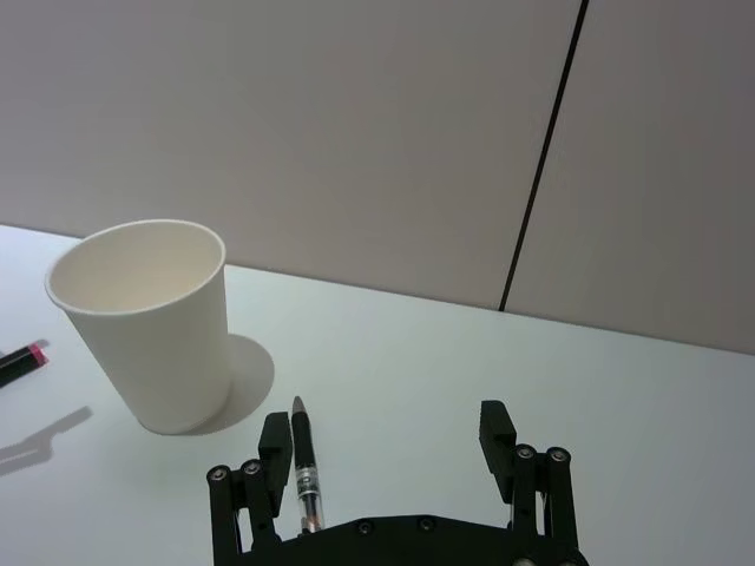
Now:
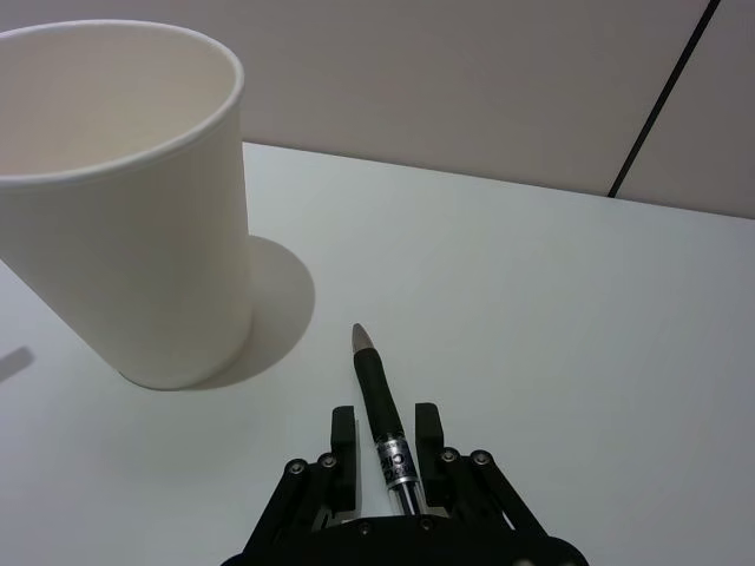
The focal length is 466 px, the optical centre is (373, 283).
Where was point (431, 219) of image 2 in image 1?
[360, 322]
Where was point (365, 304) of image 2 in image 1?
[306, 381]
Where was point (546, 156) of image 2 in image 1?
[444, 277]
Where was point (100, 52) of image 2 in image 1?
[150, 236]
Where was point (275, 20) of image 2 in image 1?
[257, 194]
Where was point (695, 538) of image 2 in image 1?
hidden
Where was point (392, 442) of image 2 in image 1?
[305, 469]
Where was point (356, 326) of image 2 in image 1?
[297, 397]
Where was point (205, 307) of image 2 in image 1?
[197, 379]
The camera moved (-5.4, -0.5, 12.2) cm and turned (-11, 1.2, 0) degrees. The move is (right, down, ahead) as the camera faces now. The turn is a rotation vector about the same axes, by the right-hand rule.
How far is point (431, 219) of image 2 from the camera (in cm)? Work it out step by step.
In image 1: (360, 322)
Lens distortion: small
Without the rotation = (360, 322) rotated by (11, -1.2, 0) degrees = (350, 232)
Disparity in x = 350 − 431 = -81 px
Pixels from centre = 350 − 373 = -23 px
Depth = (focal length × move right − pixels from centre × move ahead) / disparity = (466 × (-5.4) − (-23) × 12.2) / (-81) = (-2516.4 − (-280.6)) / (-81) = -2235.8 / (-81) = 27.6 cm
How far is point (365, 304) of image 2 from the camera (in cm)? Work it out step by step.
In image 1: (306, 381)
Lens distortion: small
Without the rotation = (306, 381) rotated by (11, -1.2, 0) degrees = (298, 290)
Disparity in x = 298 − 365 = -67 px
Pixels from centre = 298 − 373 = -75 px
Depth = (focal length × move right − pixels from centre × move ahead) / disparity = (466 × (-5.4) − (-75) × 12.2) / (-67) = (-2516.4 − (-915)) / (-67) = -1601.4 / (-67) = 23.9 cm
